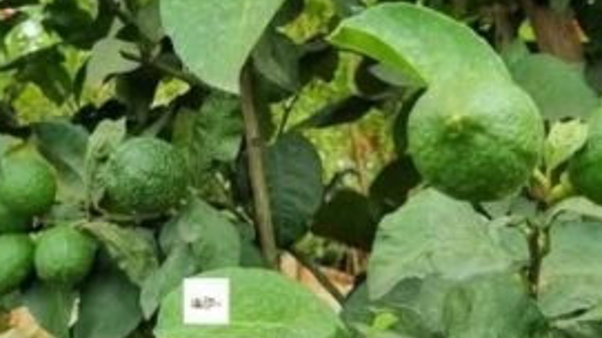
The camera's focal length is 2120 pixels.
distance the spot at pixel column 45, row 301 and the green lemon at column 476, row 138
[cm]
39.8 cm

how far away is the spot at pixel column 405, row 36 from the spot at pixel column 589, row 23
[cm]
50.3 cm

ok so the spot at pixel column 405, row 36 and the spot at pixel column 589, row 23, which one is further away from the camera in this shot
the spot at pixel column 589, row 23

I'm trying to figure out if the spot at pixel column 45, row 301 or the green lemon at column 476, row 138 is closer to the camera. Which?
the green lemon at column 476, row 138

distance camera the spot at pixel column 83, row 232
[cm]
117.8 cm

